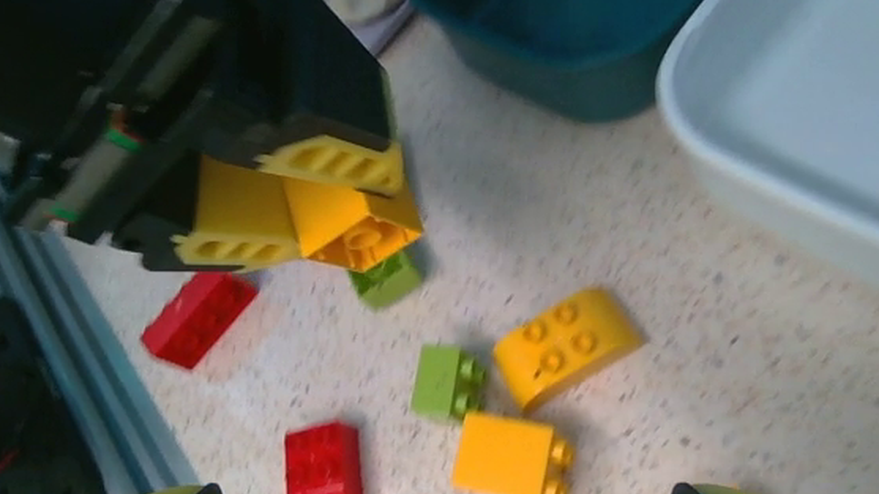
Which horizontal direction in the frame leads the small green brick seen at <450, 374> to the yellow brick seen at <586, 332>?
Right
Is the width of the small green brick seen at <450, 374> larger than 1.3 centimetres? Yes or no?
Yes
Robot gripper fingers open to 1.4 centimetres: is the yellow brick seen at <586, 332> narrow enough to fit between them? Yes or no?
No
